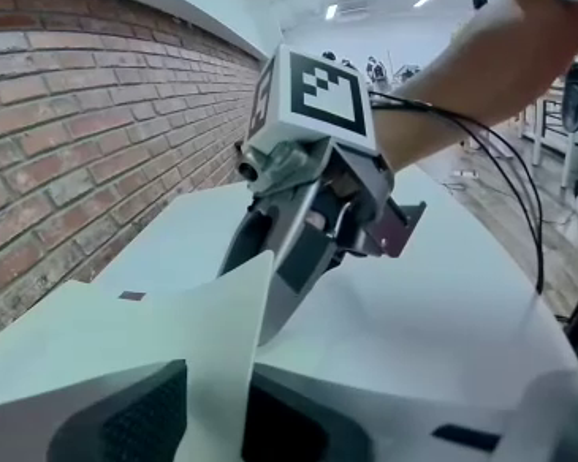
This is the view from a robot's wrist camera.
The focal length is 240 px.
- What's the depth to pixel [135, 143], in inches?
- 22.1 inches, roughly.
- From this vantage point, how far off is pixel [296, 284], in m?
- 0.132 meters or so.
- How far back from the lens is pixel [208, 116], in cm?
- That's 107.4 centimeters.
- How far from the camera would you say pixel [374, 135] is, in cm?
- Pixel [374, 135] sits about 15.2 centimeters away.
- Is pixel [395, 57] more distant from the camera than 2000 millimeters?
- yes
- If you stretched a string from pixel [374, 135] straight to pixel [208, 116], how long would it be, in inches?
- Close to 44.7 inches.
